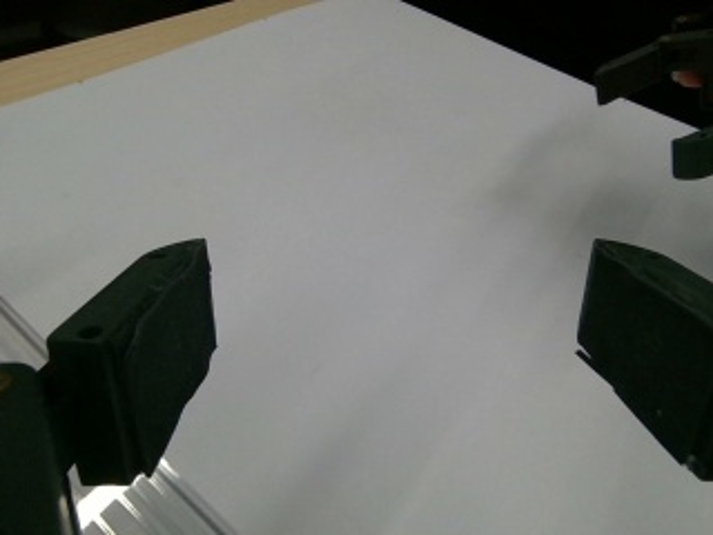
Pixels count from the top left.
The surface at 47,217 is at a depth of 11.1 inches.
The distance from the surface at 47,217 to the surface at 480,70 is 16.5 inches.
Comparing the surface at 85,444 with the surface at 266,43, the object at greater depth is the surface at 266,43.
